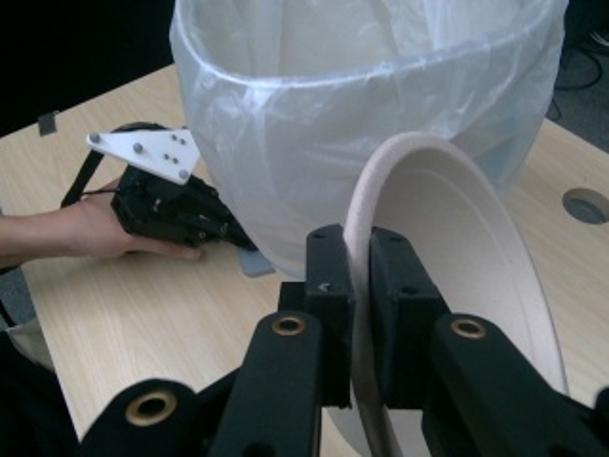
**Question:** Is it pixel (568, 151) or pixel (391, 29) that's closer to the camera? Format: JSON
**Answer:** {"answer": "pixel (391, 29)"}

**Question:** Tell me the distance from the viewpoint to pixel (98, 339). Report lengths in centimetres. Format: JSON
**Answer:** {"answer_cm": 38.3}

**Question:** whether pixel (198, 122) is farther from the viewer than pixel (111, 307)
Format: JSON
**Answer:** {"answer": false}

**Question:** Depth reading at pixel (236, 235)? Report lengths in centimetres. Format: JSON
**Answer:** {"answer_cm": 39.0}

